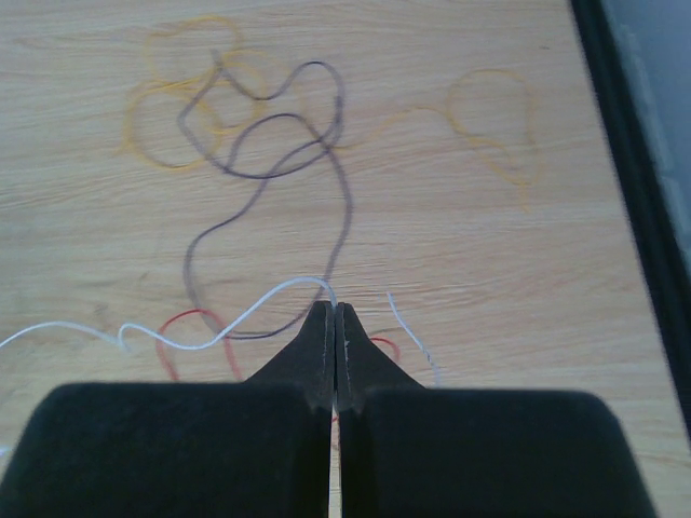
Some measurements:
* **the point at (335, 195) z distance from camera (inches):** 14
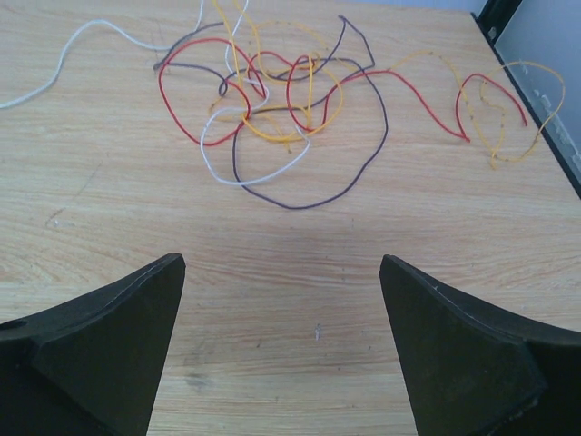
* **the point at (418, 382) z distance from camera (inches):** 4
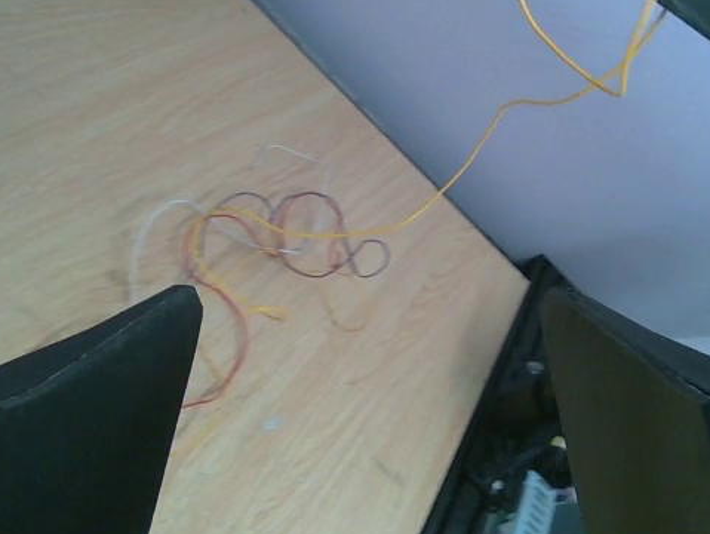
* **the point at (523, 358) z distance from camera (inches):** 29
